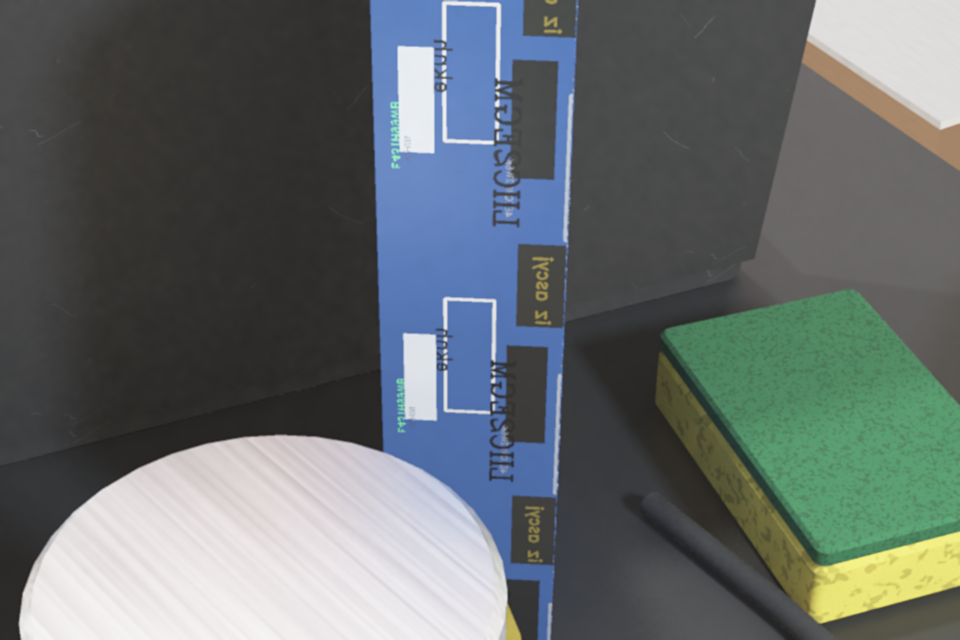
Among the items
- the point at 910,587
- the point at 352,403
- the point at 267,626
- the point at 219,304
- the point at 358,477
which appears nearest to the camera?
the point at 267,626

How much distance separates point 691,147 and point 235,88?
5.48 inches

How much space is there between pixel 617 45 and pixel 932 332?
0.139 meters

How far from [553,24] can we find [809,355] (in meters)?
0.197

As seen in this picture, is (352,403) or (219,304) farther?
(352,403)

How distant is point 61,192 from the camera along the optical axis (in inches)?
17.52

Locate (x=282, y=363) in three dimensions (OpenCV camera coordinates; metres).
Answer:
(-0.054, 0.012, 0.517)

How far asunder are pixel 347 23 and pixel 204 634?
0.609ft

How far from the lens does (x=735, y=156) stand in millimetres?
533

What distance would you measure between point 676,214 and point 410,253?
19.3 centimetres

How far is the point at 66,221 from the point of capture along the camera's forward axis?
1.482 ft

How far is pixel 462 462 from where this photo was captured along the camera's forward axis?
1.280ft

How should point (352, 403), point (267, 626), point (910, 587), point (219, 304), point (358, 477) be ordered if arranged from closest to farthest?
point (267, 626)
point (358, 477)
point (910, 587)
point (219, 304)
point (352, 403)

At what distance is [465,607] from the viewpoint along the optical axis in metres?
0.308

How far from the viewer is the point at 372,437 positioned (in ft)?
1.685

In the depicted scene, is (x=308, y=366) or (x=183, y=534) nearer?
(x=183, y=534)

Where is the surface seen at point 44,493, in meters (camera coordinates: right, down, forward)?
(-0.113, 0.045, 0.495)

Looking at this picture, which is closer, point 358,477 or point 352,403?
point 358,477

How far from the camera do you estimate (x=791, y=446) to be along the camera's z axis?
1.549 ft

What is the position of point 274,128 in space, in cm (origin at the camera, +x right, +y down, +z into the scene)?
(-4.9, -4.6, 45.8)

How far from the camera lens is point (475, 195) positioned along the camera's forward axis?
0.352 meters

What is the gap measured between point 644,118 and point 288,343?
0.113m

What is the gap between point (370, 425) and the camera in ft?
1.699
